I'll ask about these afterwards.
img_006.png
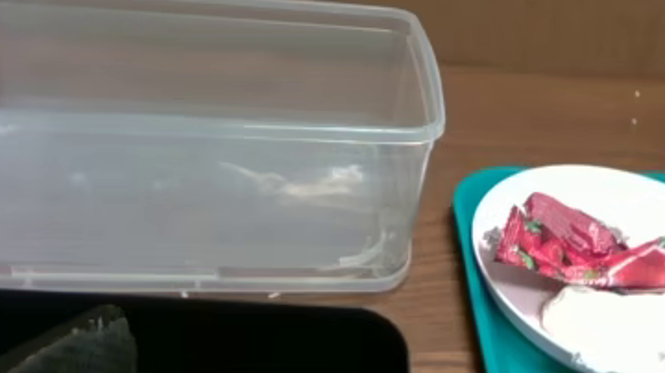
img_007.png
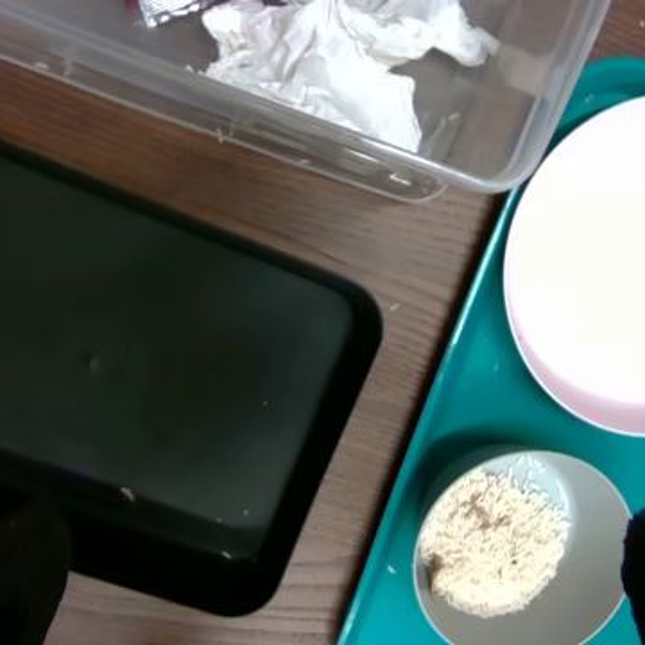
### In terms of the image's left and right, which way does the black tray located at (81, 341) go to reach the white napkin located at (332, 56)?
right

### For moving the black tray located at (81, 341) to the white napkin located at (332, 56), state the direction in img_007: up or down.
up

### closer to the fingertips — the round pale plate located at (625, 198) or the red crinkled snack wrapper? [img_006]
the red crinkled snack wrapper

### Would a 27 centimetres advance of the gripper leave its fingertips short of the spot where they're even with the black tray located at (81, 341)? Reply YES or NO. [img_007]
NO

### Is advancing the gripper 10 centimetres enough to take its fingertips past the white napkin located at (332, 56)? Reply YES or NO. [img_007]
NO

